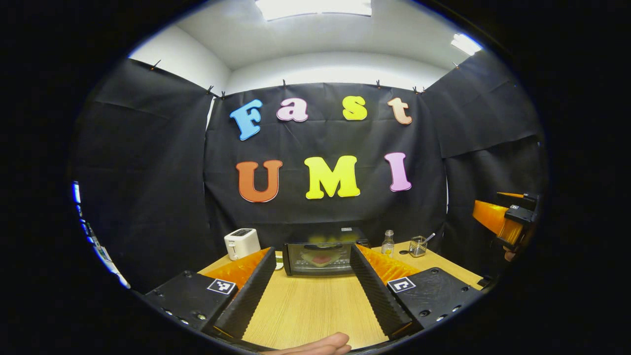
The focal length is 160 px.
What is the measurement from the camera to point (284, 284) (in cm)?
48.9

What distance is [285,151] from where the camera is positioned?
1.030 m

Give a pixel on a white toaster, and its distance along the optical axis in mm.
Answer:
[242,243], 666 mm

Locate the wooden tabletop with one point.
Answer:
[305, 310]

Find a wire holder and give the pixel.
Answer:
[418, 246]

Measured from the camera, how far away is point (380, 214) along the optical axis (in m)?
0.951

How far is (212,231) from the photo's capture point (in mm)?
958

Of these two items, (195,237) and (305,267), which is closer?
(305,267)

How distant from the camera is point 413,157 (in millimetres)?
984

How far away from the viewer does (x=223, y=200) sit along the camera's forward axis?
0.972 meters

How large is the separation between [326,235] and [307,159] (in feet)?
1.916

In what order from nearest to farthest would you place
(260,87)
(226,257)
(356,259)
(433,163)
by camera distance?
(356,259), (226,257), (433,163), (260,87)

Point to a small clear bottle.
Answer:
(388,241)

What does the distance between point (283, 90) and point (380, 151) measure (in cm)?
92.6

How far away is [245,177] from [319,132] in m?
0.616

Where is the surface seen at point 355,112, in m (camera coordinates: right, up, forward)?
(0.322, 0.584, 1.069)

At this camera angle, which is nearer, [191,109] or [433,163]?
[191,109]

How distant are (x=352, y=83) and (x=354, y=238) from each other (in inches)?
52.25

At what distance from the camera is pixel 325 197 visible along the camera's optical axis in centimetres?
99.2

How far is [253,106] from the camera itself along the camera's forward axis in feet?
3.433

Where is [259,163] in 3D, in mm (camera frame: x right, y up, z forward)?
(-363, 125, 1017)
